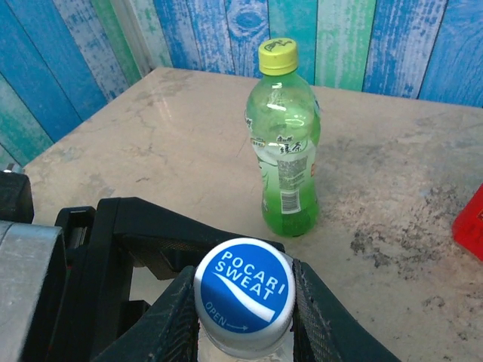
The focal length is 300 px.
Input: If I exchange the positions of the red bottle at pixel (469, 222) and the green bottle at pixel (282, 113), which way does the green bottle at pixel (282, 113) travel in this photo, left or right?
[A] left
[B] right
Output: B
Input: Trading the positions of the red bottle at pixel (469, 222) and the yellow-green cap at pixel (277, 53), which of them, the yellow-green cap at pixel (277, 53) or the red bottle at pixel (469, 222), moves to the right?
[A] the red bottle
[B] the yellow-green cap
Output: B
